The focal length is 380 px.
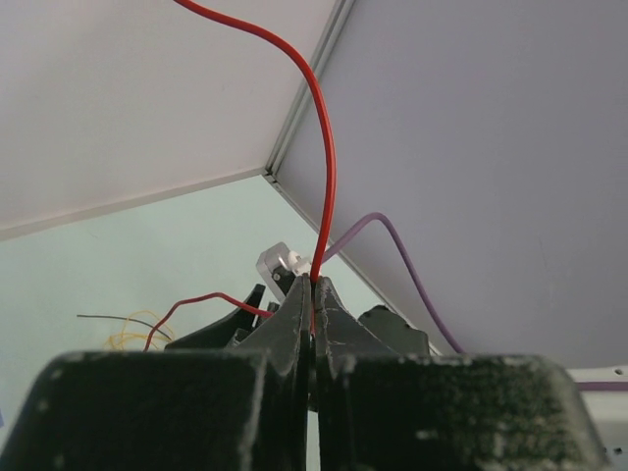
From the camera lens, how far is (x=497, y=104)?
2.171 feet

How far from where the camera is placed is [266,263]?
0.321 m

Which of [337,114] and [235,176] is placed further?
[235,176]

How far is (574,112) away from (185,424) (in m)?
0.734

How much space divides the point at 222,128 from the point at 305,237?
29.9 centimetres

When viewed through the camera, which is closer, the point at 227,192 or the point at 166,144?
the point at 166,144

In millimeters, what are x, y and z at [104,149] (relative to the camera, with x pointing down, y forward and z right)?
(-147, 629, -352)

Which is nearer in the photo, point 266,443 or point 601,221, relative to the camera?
point 266,443

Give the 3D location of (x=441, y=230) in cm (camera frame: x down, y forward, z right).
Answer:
(-1.7, 79.9, 25.8)

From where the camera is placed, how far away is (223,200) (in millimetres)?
853

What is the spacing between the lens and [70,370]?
0.111 ft

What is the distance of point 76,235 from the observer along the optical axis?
64.2 cm

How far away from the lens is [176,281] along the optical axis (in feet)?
2.186

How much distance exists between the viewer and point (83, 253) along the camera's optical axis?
2.056 ft

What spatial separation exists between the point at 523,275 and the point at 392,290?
295mm

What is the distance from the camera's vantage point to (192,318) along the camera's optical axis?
63.3cm

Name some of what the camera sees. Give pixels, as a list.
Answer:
- cable (330, 167)

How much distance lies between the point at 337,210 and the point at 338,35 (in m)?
0.388
